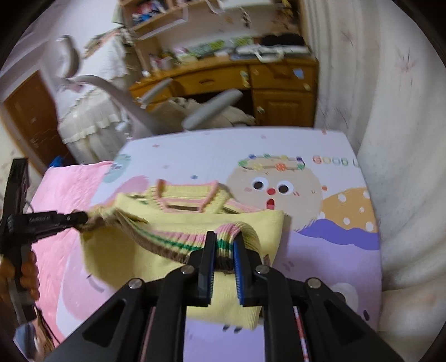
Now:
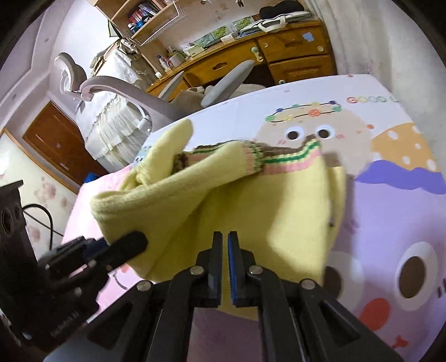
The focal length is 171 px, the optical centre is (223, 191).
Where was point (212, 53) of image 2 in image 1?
[204, 68]
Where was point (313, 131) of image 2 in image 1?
[275, 184]
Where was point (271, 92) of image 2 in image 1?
[250, 133]
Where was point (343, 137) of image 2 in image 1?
[298, 195]
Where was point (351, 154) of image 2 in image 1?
[301, 210]
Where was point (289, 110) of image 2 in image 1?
[260, 160]
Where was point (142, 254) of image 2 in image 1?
moved
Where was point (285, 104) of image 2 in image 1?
[258, 149]
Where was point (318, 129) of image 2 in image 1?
[280, 184]
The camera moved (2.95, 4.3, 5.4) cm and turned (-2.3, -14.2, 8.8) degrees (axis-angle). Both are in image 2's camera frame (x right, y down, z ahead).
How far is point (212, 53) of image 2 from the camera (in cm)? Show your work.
Match in image 1: (204, 68)
Lens distortion: too large to triangulate
Depth ≈ 69.1 cm
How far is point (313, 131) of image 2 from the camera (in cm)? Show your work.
Match in image 1: (275, 184)
Lens distortion: too large to triangulate
Depth ≈ 20.5 cm
